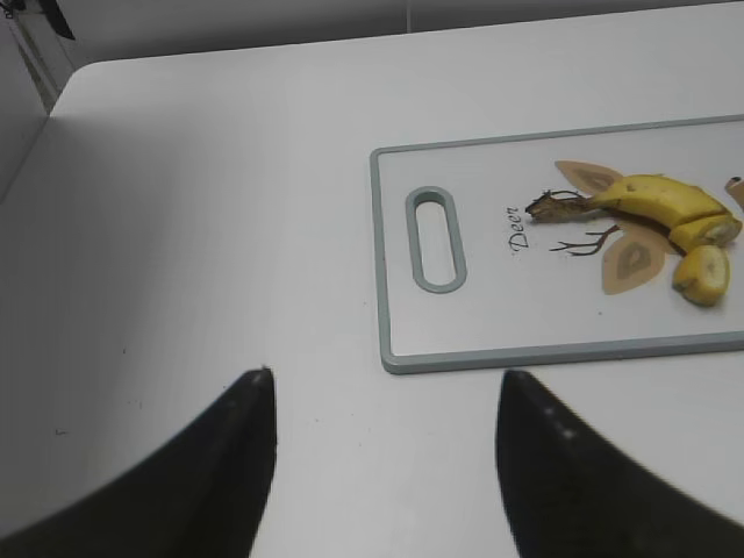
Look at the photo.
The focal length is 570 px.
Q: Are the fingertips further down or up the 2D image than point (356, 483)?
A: Up
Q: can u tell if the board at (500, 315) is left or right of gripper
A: Right
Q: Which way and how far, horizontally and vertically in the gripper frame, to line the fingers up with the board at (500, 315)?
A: Right by 8 centimetres and down by 10 centimetres
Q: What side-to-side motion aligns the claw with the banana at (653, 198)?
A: Right by 20 centimetres
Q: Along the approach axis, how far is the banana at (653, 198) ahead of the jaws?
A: 31 centimetres
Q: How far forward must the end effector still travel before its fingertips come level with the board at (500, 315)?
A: 26 centimetres
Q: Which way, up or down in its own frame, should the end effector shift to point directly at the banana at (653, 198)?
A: Down
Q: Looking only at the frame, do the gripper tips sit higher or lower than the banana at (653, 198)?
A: Lower
